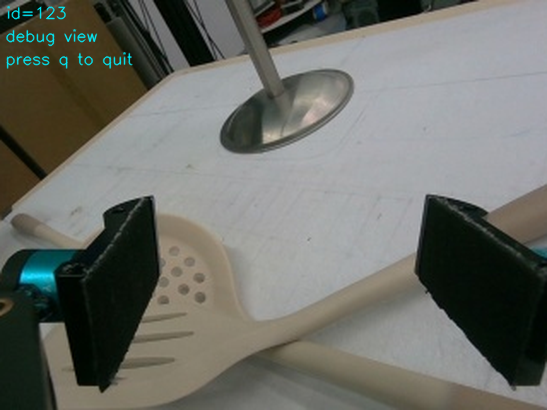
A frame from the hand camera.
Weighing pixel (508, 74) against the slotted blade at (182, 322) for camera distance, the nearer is the slotted blade at (182, 322).
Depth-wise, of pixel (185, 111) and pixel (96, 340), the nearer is pixel (96, 340).
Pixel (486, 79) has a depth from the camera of 28.4 cm.
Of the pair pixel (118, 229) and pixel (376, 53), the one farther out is pixel (376, 53).
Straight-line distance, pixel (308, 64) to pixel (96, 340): 44.0 cm.
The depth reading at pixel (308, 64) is 45.3 cm.
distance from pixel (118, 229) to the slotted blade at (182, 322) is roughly 13.8 cm
